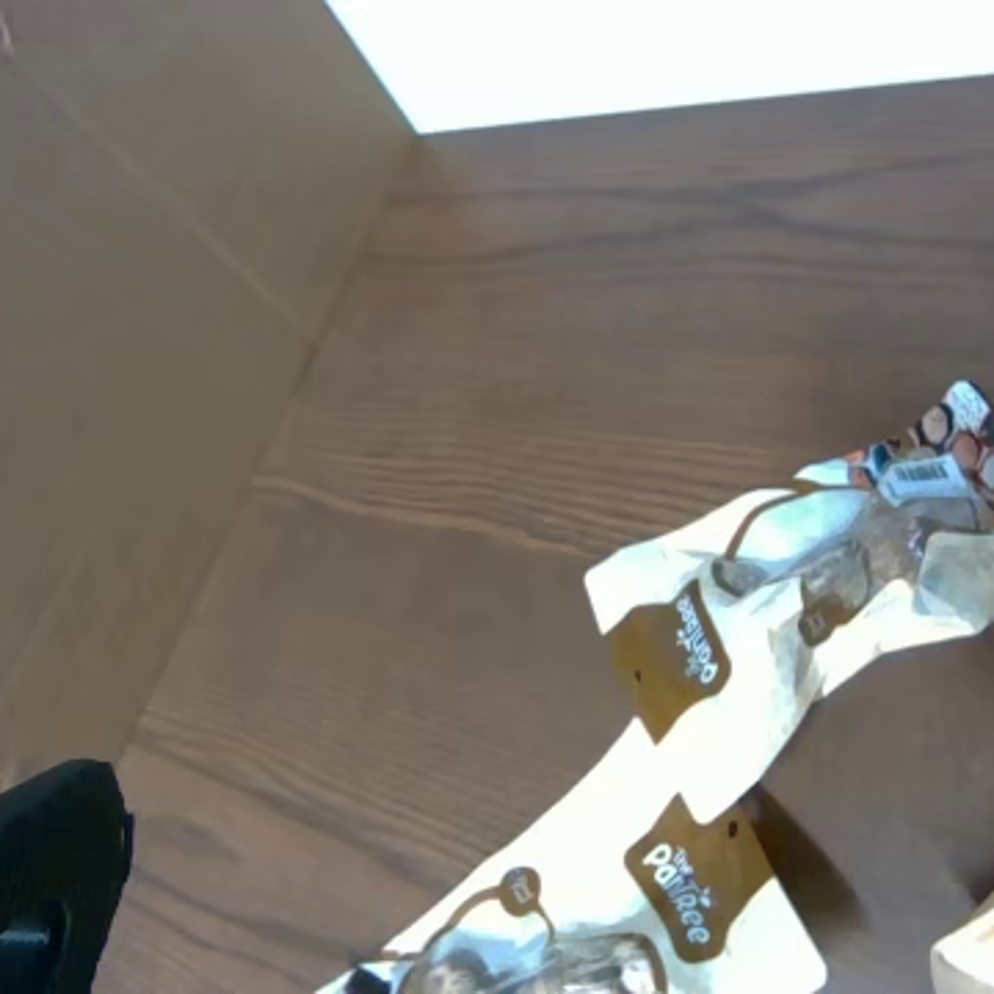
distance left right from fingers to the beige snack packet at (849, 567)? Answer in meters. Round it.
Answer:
0.14 meters to the right, more or less.
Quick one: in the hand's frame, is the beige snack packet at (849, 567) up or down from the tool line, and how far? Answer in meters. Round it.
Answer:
For the arm to point straight at the beige snack packet at (849, 567), its up/down shift in the gripper's frame is 0.14 meters down.
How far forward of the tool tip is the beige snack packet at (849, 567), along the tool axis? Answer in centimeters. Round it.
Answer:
The beige snack packet at (849, 567) is 29 centimeters ahead.
